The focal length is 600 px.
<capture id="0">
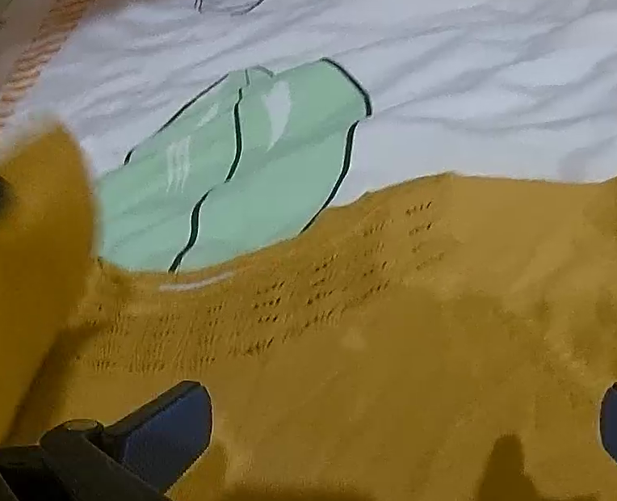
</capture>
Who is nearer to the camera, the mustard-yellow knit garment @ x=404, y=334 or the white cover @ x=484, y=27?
the mustard-yellow knit garment
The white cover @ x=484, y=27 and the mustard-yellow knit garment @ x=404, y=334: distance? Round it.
28 centimetres
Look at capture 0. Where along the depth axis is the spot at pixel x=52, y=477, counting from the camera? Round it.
8 centimetres
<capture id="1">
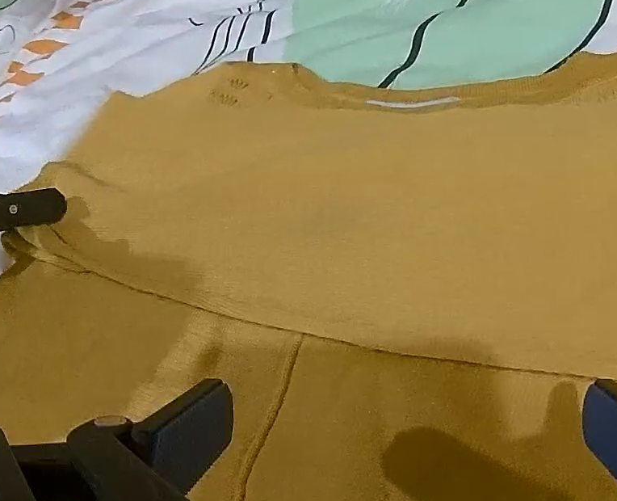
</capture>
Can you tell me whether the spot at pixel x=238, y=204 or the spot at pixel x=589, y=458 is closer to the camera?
the spot at pixel x=589, y=458
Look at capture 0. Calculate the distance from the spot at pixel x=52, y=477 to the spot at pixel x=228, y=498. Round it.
15 centimetres
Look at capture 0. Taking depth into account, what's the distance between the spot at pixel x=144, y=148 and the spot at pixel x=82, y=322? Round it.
18 centimetres
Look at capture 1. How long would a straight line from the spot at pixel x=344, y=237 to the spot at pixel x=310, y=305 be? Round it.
3 centimetres
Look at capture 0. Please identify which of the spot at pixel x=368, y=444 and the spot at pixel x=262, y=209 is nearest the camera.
the spot at pixel x=368, y=444
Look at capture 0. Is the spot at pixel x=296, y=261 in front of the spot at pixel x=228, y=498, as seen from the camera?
no
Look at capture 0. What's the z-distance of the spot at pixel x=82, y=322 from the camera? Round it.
35 centimetres
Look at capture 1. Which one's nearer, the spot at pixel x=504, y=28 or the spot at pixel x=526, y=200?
the spot at pixel x=526, y=200
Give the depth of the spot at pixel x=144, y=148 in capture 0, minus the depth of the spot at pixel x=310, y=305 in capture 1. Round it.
26 centimetres
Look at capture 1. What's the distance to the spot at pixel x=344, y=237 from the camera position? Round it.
23 centimetres
